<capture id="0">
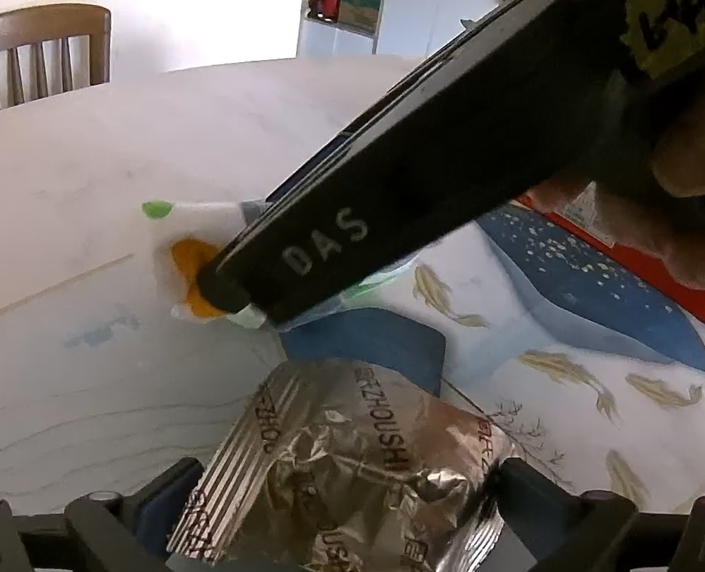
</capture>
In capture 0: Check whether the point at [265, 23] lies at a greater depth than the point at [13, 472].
Yes
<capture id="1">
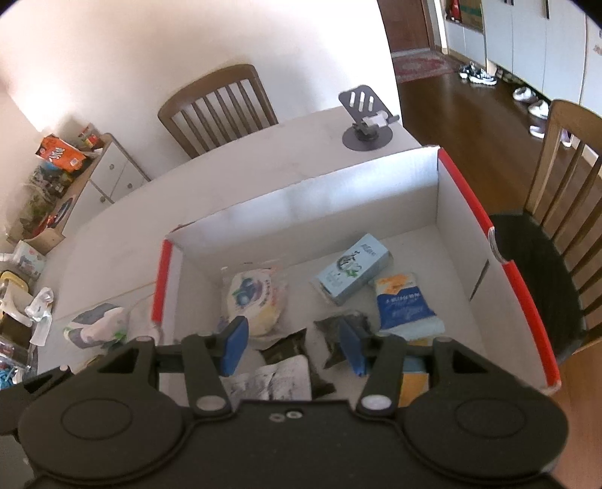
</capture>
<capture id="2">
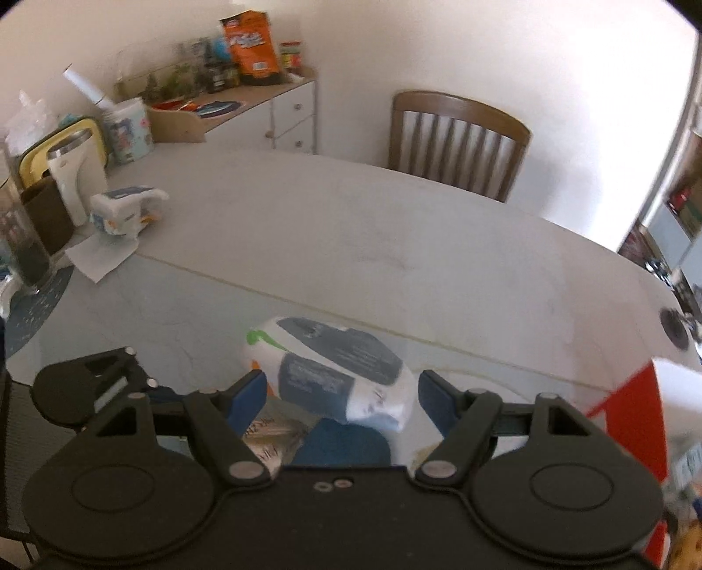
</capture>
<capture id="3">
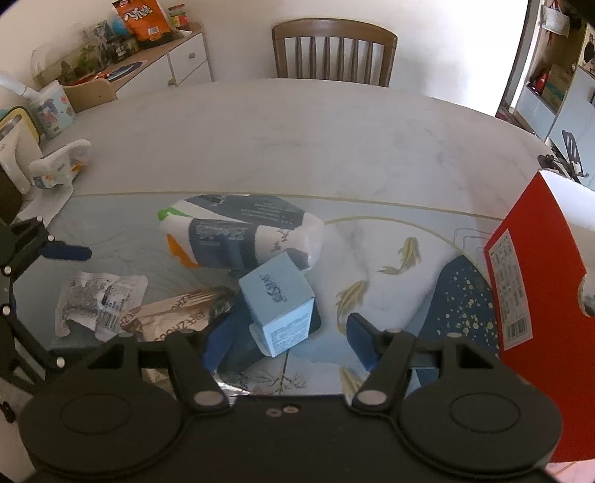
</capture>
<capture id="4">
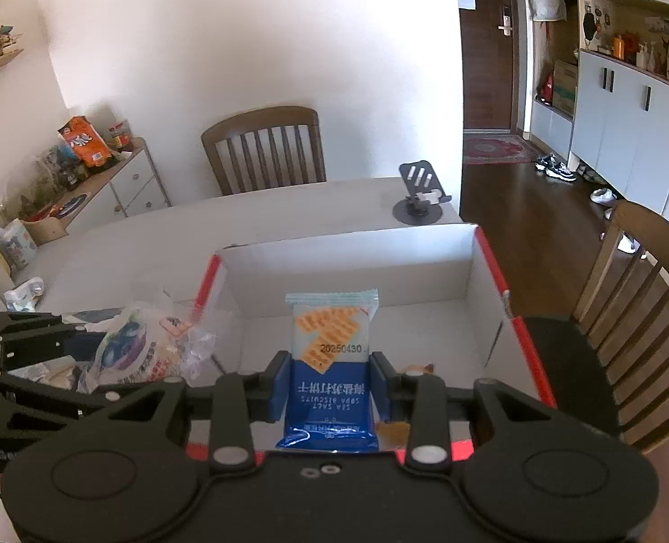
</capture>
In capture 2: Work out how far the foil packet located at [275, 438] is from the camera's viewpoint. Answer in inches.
It's 7.7 inches away.
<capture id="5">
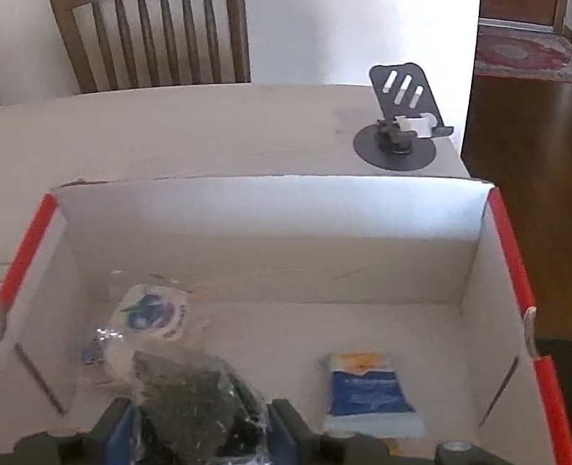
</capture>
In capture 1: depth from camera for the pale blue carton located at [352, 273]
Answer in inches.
10.1 inches or so.
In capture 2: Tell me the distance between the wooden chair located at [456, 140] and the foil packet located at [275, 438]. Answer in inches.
Straight line: 42.0 inches.
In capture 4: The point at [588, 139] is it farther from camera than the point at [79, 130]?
Yes
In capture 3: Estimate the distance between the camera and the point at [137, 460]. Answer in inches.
Its depth is about 1.3 inches.
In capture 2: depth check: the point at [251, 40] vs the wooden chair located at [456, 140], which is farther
The wooden chair located at [456, 140], it's more distant.
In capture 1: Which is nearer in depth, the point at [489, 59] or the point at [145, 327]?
The point at [145, 327] is the nearer one.
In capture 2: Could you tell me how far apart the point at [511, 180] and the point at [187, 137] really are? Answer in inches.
Around 37.1 inches.
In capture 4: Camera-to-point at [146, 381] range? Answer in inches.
Approximately 5.5 inches.
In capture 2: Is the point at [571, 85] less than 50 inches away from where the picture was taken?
Yes
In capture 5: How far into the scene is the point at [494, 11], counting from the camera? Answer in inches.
104.6 inches.
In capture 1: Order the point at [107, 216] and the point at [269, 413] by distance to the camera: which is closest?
Going with the point at [269, 413].
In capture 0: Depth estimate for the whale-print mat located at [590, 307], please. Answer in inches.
It's roughly 10.6 inches from the lens.
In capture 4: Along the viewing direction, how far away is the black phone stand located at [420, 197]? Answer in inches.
Maybe 18.8 inches.
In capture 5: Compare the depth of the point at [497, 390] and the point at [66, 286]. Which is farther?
The point at [66, 286] is more distant.
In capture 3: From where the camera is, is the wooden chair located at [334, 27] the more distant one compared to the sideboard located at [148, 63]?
Yes
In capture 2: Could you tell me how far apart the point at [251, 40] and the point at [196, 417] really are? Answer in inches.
Estimated: 40.9 inches.
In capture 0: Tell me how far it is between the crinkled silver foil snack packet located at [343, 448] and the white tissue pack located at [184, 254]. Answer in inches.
The distance is about 2.8 inches.
